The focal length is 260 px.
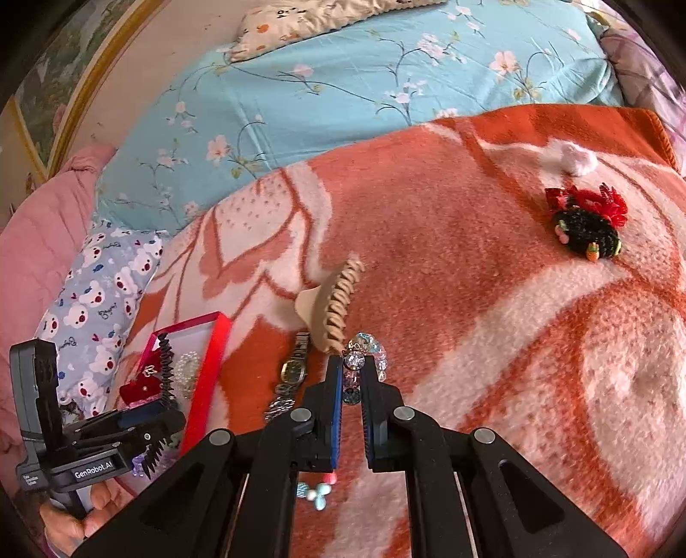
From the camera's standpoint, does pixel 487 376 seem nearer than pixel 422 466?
No

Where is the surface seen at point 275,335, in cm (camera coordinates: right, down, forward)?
(-8.9, 4.9, 31.7)

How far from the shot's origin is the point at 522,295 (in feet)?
0.590

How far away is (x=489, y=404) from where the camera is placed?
5.89 inches

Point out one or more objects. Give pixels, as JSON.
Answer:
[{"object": "pastel bead bracelet", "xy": [317, 493]}, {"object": "crystal bead bracelet", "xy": [368, 351]}]

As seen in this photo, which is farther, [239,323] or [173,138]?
[173,138]

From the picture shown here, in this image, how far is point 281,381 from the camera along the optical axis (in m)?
0.275

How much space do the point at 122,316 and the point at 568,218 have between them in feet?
2.710

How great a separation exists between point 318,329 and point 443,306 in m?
0.122

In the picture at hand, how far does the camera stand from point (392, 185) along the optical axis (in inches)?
14.08

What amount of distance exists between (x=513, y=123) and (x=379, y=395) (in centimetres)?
46.6

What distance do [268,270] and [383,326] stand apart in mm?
220

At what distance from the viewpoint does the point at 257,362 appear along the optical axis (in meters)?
0.297

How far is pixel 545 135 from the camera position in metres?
0.280

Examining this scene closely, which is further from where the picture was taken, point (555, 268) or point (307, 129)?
point (307, 129)

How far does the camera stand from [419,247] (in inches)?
10.78

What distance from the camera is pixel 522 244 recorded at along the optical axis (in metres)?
0.204

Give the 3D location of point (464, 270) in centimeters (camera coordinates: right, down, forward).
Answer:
(10.8, -2.3, 22.8)
